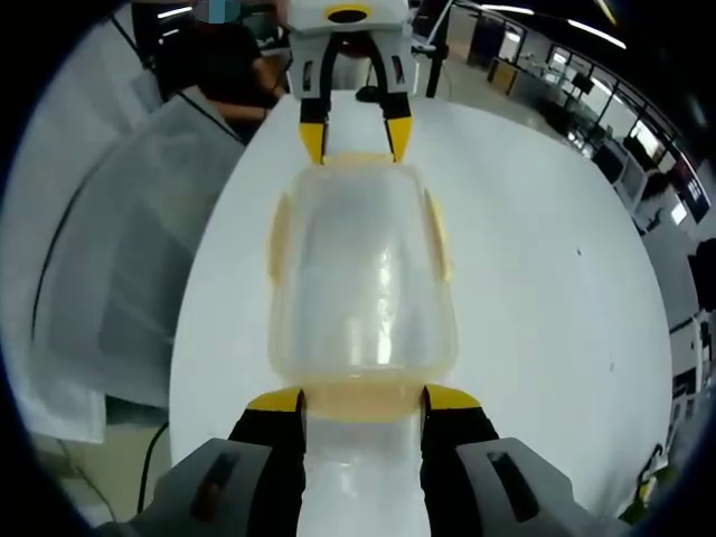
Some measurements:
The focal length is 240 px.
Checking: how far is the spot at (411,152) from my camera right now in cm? 35.0
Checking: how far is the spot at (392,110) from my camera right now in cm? 15.6
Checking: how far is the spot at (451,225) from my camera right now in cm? 28.0
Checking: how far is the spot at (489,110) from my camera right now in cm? 231.9
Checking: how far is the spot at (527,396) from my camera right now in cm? 18.5
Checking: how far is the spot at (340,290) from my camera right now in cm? 18.0
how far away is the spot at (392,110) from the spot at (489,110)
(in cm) 351.6
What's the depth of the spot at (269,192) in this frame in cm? 29.4
